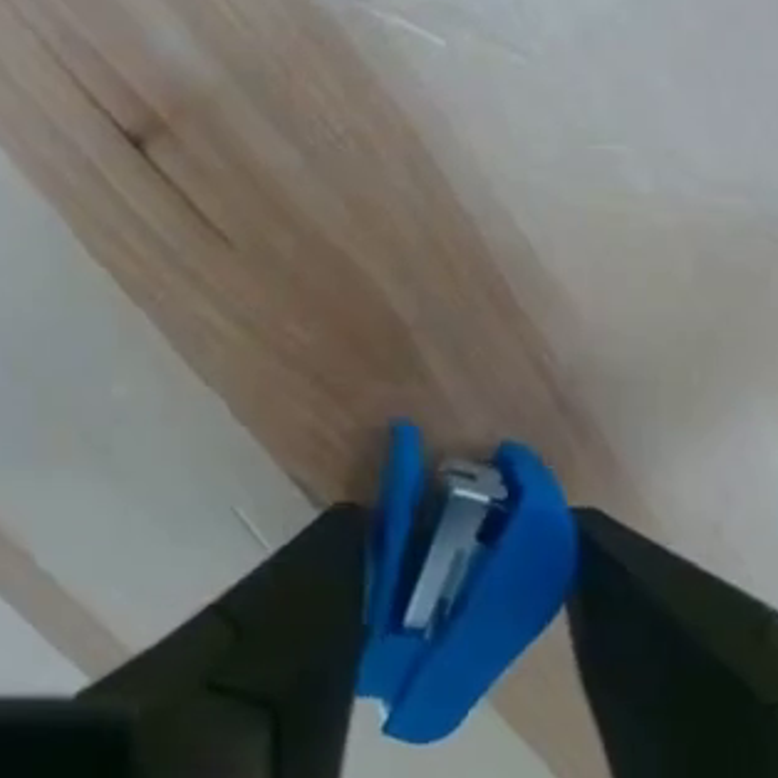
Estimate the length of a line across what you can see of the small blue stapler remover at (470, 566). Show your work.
Real span ≈ 3.8 cm
Edge pixels: (437, 740), (490, 462)
Span in the image = √((490 - 437)² + (740 - 462)²) = 283 px
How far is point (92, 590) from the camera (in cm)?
11.5
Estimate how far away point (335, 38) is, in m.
0.090
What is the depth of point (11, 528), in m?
0.110
